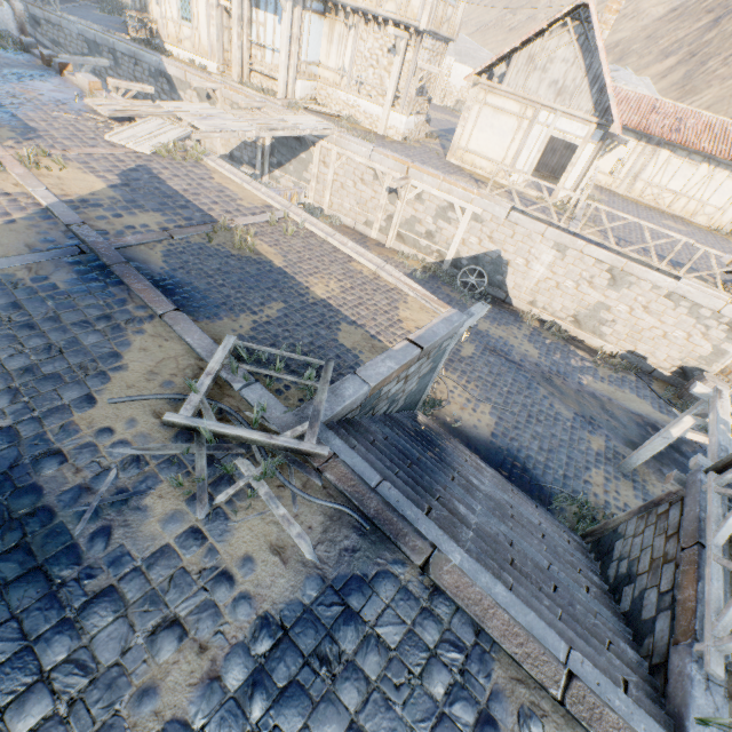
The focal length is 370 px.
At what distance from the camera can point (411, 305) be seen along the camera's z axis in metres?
7.07

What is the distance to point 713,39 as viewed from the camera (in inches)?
1946

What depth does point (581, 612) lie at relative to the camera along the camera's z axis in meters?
4.36

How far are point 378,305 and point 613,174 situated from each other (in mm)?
12446

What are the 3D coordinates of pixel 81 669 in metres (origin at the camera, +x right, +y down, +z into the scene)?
(-1.97, 2.11, 2.54)

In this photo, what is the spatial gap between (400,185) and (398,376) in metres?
10.5

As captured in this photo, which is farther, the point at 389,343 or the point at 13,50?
the point at 13,50

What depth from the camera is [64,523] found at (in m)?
3.13

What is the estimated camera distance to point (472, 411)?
10.1 m

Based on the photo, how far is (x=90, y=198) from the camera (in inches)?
277

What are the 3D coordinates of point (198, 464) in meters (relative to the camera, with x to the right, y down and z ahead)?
(-1.71, 1.01, 3.73)

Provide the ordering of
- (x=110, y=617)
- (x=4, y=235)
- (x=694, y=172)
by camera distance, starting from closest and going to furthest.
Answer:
(x=110, y=617) → (x=4, y=235) → (x=694, y=172)

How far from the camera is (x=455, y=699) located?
2.91 m

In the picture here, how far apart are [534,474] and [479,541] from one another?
18.3 ft

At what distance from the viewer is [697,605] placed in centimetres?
396

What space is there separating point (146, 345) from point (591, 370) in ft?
45.3

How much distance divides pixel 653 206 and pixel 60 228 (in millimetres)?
27326

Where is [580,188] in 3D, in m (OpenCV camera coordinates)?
(8.74, -7.25, 14.92)

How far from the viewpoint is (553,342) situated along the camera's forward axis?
13.9m

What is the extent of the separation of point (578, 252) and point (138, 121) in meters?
14.5

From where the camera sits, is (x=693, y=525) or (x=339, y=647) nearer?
(x=339, y=647)

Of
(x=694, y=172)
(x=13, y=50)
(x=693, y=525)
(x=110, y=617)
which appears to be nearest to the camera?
(x=110, y=617)

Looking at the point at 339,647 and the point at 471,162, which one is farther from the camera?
the point at 471,162
